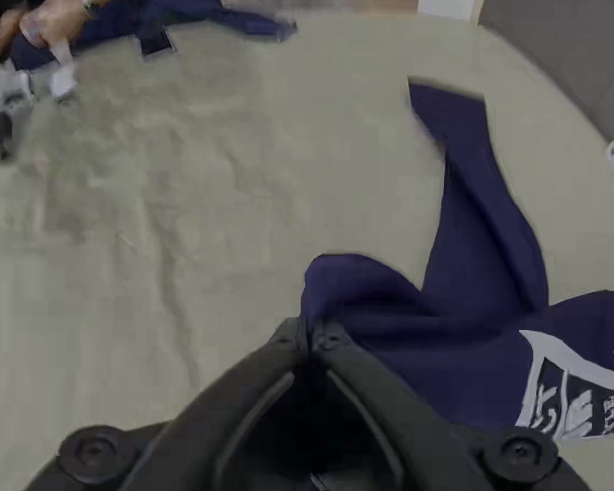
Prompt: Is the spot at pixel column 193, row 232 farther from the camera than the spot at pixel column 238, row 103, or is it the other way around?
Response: spot at pixel column 238, row 103

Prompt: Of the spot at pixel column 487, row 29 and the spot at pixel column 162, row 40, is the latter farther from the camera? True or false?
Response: False

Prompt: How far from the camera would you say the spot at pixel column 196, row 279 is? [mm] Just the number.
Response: 311

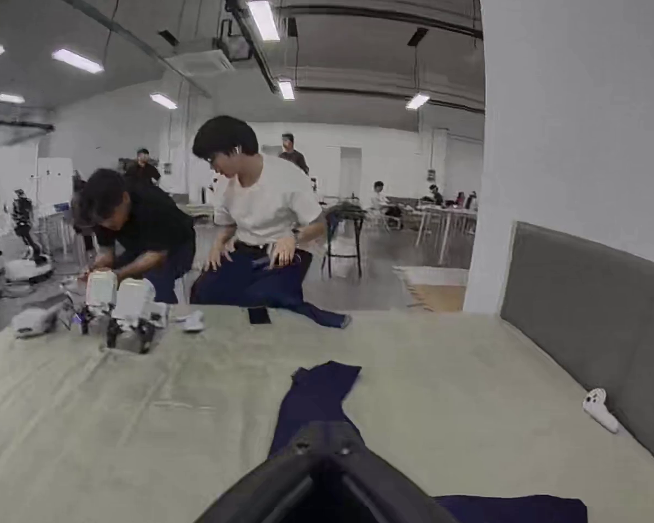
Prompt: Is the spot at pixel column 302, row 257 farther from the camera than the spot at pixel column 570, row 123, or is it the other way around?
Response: spot at pixel column 302, row 257

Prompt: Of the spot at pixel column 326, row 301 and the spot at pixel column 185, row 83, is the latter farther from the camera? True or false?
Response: True

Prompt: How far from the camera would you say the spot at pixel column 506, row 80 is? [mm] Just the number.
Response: 1151

